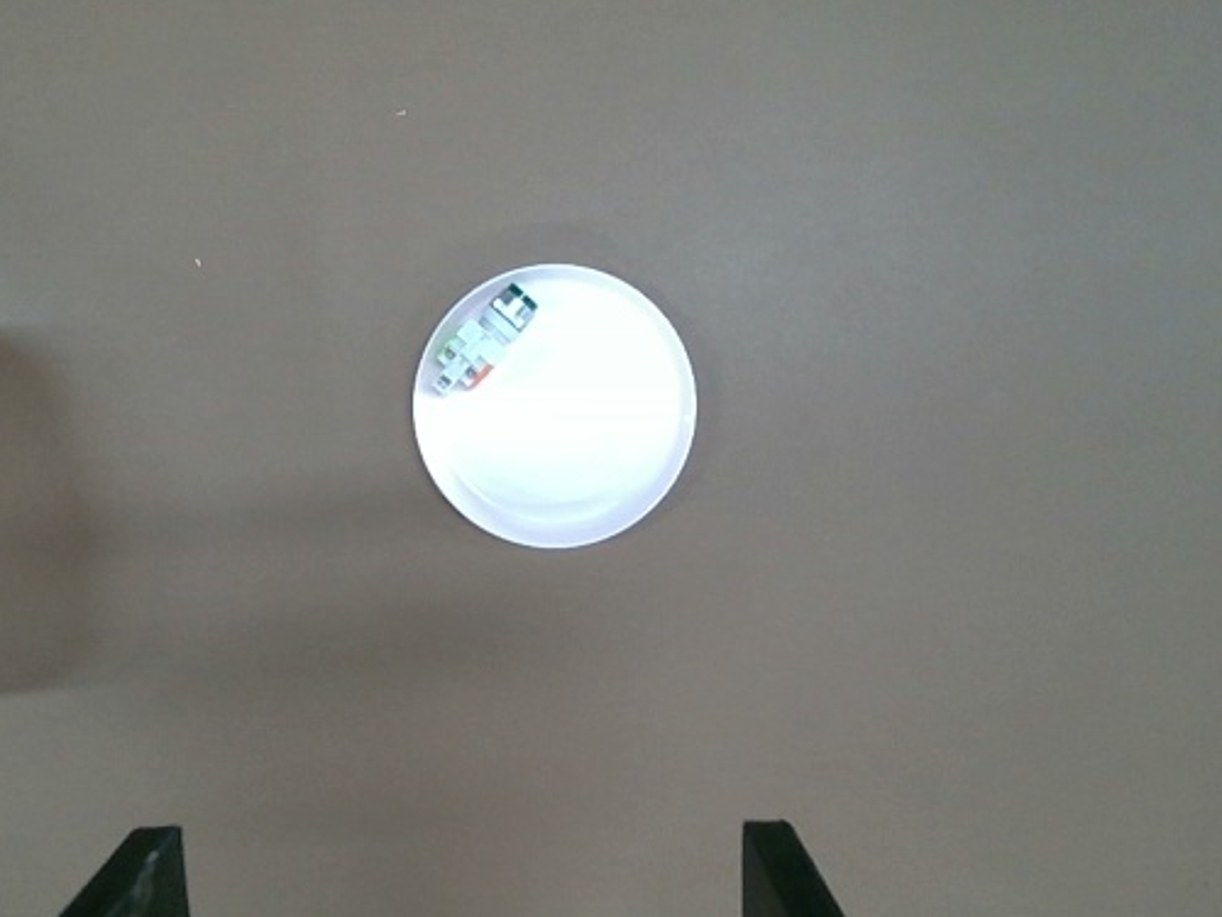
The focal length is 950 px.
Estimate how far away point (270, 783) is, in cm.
68.0
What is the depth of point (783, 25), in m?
0.598
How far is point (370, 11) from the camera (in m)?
0.606
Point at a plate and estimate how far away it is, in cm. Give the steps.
Pixel: (565, 443)
Opposite edges: (414, 405), (695, 405)
Apparent size = 695 − 414 = 281 px
Actual size ≈ 18.4 cm
Distance = focal length × actual size ÷ apparent size = 950 × 18.4 ÷ 281 = 62.2 cm
